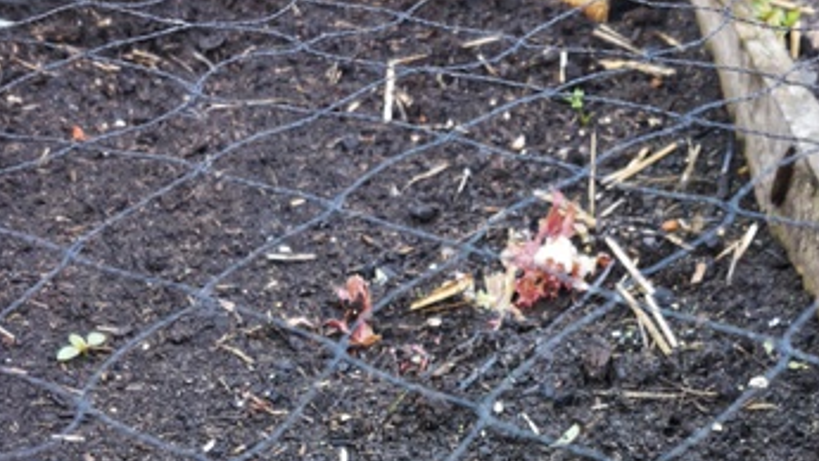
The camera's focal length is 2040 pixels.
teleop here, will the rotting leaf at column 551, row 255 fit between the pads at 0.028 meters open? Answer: No
